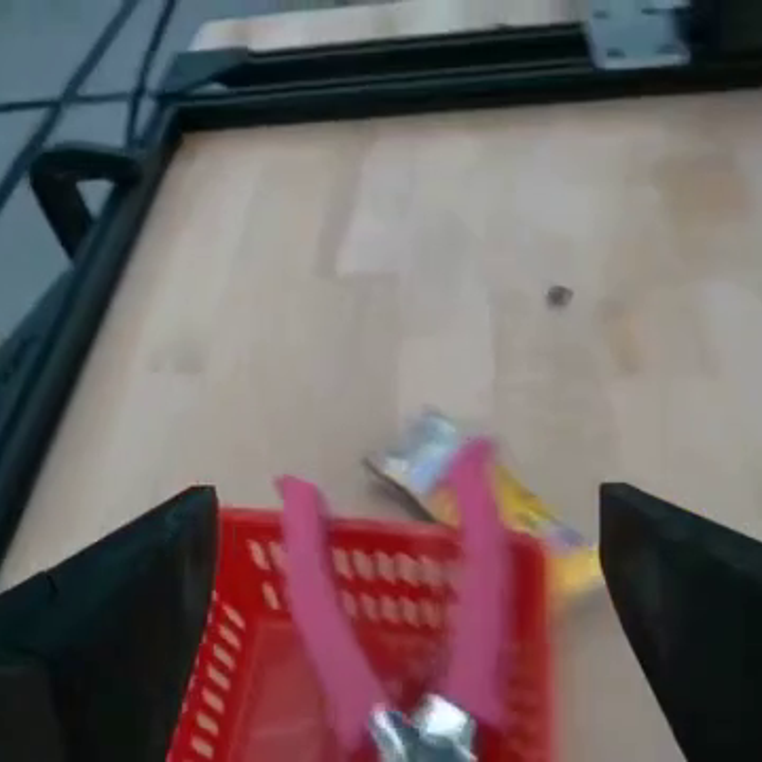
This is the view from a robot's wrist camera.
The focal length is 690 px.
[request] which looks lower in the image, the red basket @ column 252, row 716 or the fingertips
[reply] the red basket @ column 252, row 716
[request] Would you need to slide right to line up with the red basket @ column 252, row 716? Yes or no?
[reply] no
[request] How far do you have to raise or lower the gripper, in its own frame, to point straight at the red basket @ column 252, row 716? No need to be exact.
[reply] 12 cm down
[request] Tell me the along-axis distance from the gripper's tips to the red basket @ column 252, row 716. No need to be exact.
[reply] ~8 cm
